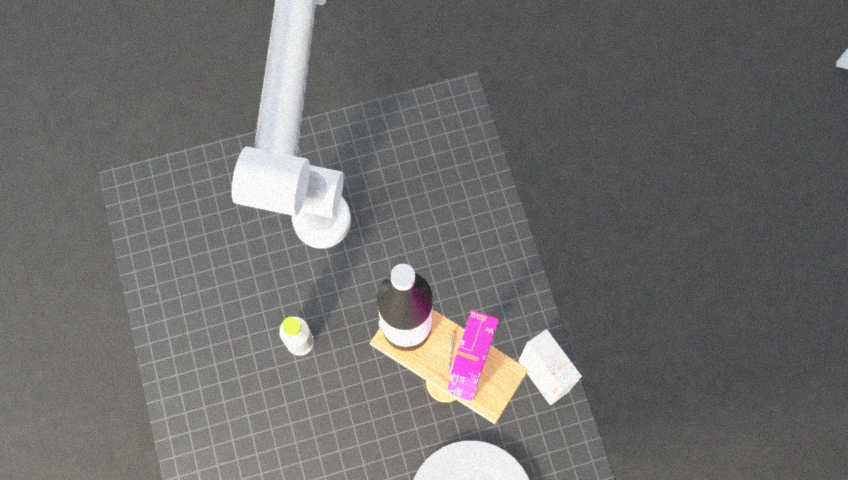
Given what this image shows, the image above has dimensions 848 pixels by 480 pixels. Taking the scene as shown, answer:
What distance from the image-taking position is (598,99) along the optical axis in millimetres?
2784

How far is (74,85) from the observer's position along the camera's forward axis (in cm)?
279.9

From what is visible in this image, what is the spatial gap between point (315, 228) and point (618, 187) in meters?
1.131

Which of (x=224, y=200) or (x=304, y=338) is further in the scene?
(x=224, y=200)

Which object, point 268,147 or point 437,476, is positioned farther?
point 437,476

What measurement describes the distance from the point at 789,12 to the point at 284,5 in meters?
1.844

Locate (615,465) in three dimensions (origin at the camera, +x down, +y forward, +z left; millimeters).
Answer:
(548, 2494, -466)

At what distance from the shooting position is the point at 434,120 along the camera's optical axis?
195.1 centimetres

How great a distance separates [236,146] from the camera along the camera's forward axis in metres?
1.935

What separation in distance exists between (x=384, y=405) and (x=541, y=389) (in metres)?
0.275

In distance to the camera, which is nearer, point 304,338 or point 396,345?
point 396,345

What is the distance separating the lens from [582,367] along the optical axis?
8.417 feet

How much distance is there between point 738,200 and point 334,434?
141.7 cm

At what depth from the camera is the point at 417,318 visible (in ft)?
4.545

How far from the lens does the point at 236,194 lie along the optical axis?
4.536 feet

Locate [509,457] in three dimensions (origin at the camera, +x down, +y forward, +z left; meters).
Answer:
(0.371, 1.747, -0.146)

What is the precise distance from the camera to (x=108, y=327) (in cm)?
259.8
